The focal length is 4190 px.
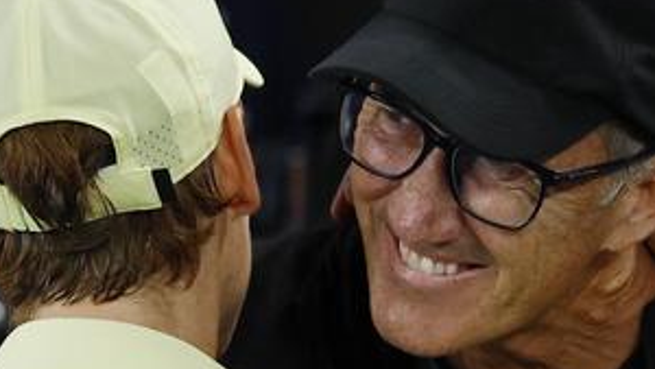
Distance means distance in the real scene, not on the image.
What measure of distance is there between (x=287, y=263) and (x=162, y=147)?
93cm

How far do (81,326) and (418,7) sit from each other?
59 cm

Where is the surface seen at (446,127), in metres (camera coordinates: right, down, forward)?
(0.09, -0.04, 3.11)

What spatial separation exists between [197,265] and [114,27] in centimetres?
23

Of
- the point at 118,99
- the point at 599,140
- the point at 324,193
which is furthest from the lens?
the point at 324,193

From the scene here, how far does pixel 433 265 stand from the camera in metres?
3.34

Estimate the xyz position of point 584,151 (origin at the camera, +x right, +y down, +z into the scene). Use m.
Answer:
(0.20, -0.03, 3.23)

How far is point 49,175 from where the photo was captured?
2730mm

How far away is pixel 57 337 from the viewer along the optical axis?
277cm

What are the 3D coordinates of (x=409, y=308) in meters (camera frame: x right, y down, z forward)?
(0.07, 0.10, 3.33)

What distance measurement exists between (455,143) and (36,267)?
0.44 m

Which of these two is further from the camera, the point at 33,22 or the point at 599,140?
the point at 599,140

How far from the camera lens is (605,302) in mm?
3468

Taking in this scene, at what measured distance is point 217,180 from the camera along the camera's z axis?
2850 millimetres

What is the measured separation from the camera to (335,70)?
318 cm

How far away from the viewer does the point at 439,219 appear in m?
3.28

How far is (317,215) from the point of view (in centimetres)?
583

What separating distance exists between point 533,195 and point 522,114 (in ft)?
0.44

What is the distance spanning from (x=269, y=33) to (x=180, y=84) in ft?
14.2

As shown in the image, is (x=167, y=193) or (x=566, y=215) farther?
(x=566, y=215)

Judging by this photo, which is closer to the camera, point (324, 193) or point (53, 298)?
point (53, 298)

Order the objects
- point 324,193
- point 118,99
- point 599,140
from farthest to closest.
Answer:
1. point 324,193
2. point 599,140
3. point 118,99

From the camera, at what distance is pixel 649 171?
3301 mm
